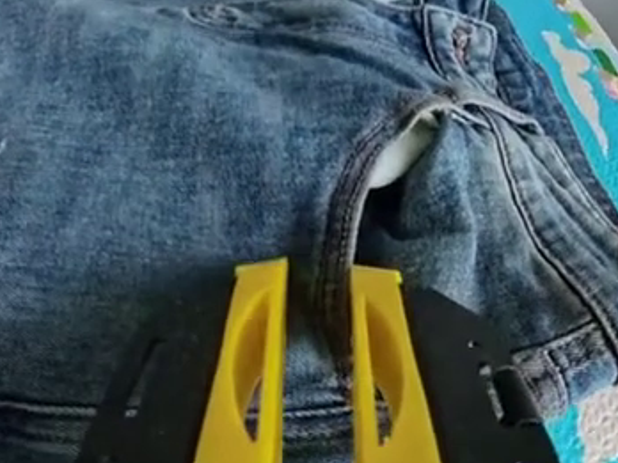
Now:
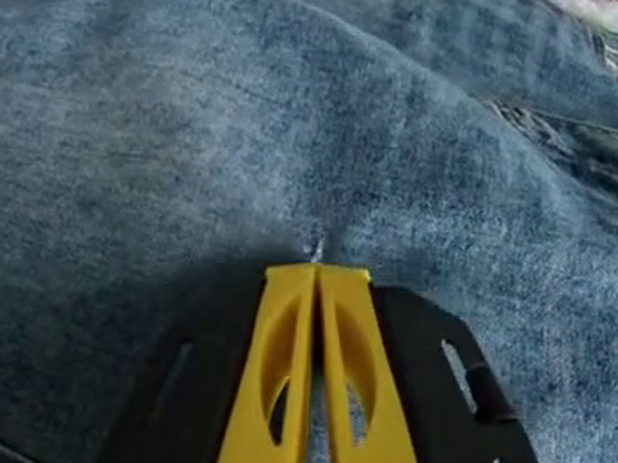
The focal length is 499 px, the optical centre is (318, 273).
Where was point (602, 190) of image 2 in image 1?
[286, 50]
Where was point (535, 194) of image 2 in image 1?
[182, 62]
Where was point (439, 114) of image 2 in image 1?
[97, 29]
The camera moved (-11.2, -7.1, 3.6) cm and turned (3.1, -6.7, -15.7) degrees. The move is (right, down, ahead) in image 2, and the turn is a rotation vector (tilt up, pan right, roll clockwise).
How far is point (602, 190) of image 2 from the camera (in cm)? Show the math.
Match in image 1: (286, 50)
Lens distortion: too large to triangulate
Depth ≈ 24.9 cm
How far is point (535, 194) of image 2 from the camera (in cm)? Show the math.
Match in image 1: (182, 62)
Lens distortion: too large to triangulate
Depth ≈ 21.7 cm
